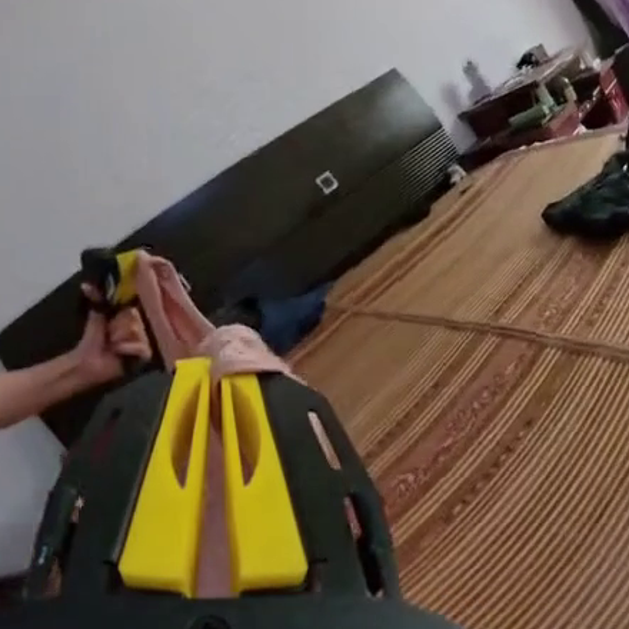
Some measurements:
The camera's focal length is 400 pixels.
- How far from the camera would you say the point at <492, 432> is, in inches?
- 25.3 in
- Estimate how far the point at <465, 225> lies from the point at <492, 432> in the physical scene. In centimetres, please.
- 95.3 cm
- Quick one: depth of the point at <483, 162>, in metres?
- 2.057 m
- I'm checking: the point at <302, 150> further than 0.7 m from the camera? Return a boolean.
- True
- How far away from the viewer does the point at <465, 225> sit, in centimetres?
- 141.2 cm
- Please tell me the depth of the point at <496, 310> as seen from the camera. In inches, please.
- 35.1 in
